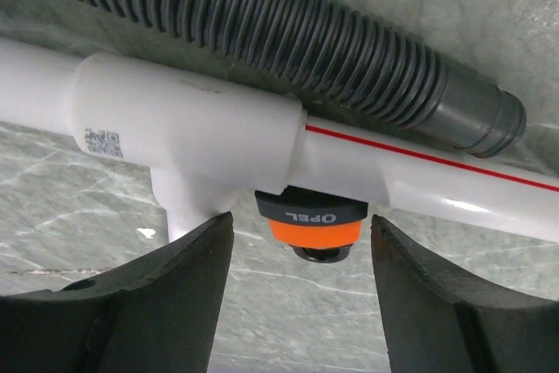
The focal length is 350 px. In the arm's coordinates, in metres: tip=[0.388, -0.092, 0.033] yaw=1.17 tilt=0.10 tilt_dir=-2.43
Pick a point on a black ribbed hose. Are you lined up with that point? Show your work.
Black ribbed hose: at (265, 22)
Spot straight below the gripper: (301, 220)
Offset right in the image ≈ -0.009 m
Offset up in the image ≈ 0.082 m
Image right, in the arm's axes = (cos(yaw), sin(yaw)) = (cos(1.17), sin(1.17)) = (0.390, 0.921)
Image up, in the arm's axes = (-sin(yaw), cos(yaw)) = (-0.921, 0.390)
Move = offset right * image right + offset up * image up = -0.009 * (0.390, 0.921) + 0.082 * (-0.921, 0.390) = (-0.079, 0.024) m
New position = tip + move = (0.388, -0.092) + (-0.079, 0.024) = (0.309, -0.068) m
Length of the move = sqrt((-0.079)^2 + 0.024^2) = 0.083 m
Lined up (within 0.02 m)? 0.083 >= 0.02, so no
